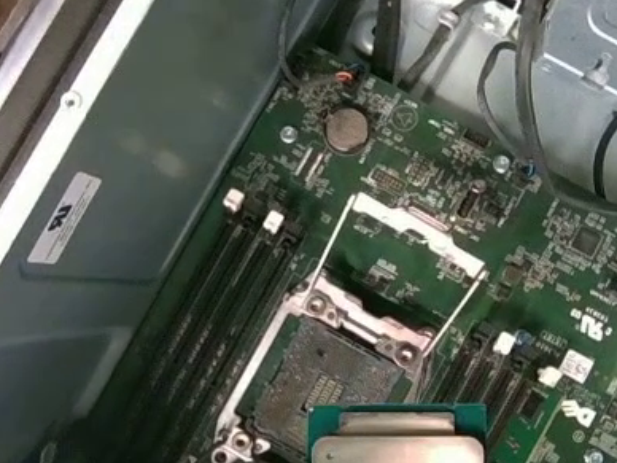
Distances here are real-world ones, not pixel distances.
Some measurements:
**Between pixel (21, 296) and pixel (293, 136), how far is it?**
Around 148 mm, point to point.

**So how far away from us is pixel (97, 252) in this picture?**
It's 226 mm away.

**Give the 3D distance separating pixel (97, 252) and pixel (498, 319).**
That's roughly 174 mm.

